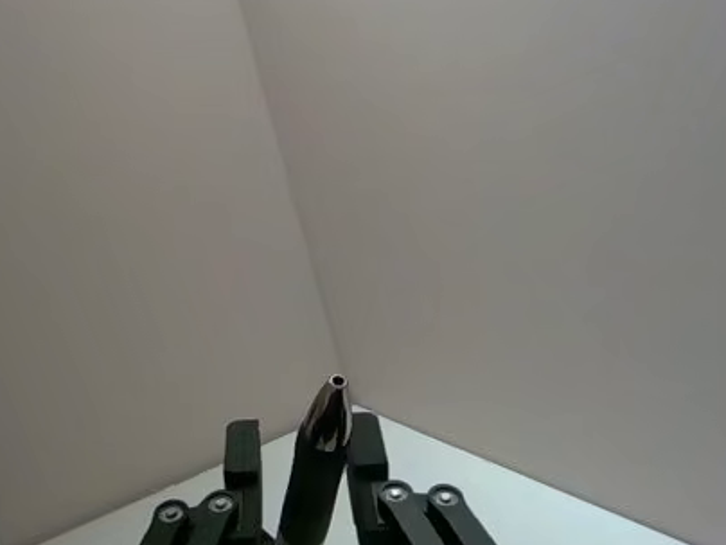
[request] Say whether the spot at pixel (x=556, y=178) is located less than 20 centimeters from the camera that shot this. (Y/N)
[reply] N
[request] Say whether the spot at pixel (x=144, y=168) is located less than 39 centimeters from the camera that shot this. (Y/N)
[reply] N
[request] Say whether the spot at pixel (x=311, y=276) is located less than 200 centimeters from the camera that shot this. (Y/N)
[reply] Y
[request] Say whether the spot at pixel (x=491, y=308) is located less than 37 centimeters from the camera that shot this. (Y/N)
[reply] N
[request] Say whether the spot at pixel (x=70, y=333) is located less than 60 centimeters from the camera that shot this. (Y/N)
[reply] N
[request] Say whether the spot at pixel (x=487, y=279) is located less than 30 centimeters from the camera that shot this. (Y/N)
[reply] N
